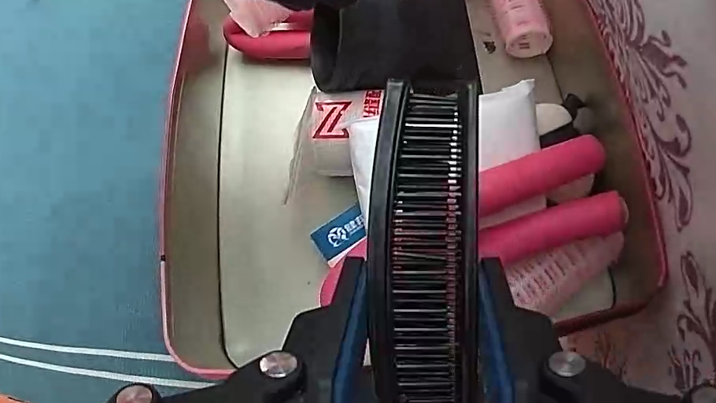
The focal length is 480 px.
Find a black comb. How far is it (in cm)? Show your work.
Pixel: (422, 210)
Edge pixels: (367, 275), (476, 274)
Span in the image = sqrt((476 - 367)^2 + (275 - 274)^2) = 109 px
Physical span ≈ 2.6 cm
Distance = focal length * physical span / span in the image = 480 * 2.6 / 109 = 11.4 cm
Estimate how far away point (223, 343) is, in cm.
19.5
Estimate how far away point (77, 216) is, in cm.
25.6
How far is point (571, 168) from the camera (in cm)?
17.7
